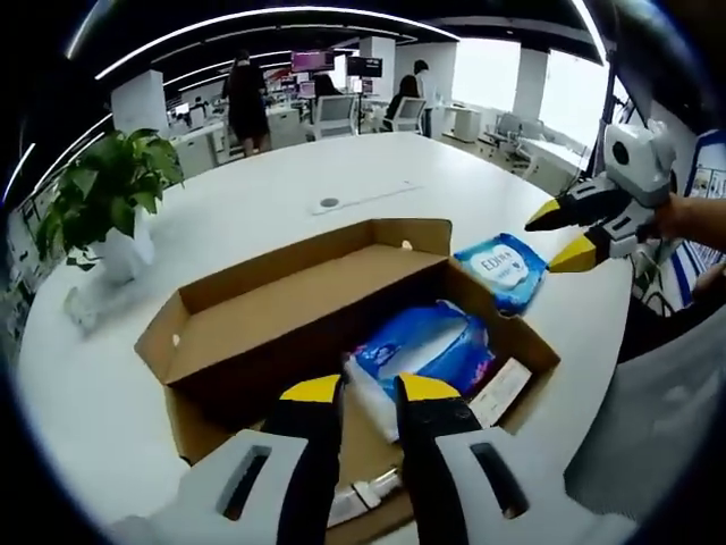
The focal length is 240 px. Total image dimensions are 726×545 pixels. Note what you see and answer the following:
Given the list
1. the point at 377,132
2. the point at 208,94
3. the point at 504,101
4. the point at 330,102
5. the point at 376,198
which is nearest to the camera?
the point at 376,198

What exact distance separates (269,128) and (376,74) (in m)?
2.073

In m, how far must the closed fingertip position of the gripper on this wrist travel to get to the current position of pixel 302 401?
0.052

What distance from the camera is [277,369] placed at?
0.182 m

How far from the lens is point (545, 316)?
28.5 centimetres

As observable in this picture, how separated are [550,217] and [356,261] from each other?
0.235 metres

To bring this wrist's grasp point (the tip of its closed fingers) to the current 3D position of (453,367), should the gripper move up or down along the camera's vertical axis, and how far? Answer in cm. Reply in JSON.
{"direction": "down", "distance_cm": 3.2}

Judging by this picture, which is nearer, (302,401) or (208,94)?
(302,401)

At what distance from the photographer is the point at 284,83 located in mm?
5038

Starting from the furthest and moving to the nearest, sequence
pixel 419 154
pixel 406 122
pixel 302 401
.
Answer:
1. pixel 406 122
2. pixel 419 154
3. pixel 302 401

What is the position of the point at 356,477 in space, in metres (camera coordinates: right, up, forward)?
(-0.013, -0.182, 0.154)

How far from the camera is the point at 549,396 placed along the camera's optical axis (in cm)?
20.0

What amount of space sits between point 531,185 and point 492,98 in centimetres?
488.5

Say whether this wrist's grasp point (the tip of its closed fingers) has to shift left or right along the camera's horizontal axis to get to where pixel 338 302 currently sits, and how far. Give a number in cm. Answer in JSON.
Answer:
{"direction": "left", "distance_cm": 2.5}

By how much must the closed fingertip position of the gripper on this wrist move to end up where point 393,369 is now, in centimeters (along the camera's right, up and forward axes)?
(2.0, -3.0, 6.1)

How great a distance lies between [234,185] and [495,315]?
717 millimetres

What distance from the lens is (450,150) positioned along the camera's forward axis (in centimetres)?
86.2

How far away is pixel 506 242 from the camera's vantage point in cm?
35.7

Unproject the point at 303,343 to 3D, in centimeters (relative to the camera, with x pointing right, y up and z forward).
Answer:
(-5.5, -5.9, 18.4)

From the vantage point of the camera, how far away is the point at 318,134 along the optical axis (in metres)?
2.219

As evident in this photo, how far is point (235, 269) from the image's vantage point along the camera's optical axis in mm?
272

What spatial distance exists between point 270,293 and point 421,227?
0.631 ft

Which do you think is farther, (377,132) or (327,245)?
(377,132)

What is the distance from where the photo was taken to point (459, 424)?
0.213 ft

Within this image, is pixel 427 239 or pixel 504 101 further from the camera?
pixel 504 101

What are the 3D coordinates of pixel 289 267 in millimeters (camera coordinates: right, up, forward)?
(-109, 5, 310)

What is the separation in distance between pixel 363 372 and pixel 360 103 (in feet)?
13.462
